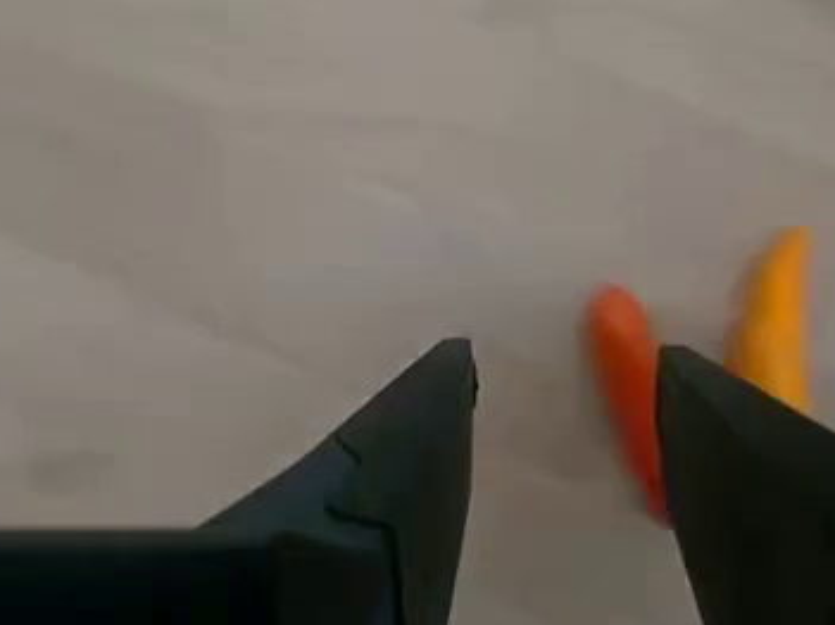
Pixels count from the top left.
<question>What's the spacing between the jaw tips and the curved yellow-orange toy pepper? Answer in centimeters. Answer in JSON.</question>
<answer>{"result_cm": 7.7}</answer>
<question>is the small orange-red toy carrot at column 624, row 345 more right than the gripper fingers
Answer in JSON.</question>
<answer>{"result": true}</answer>
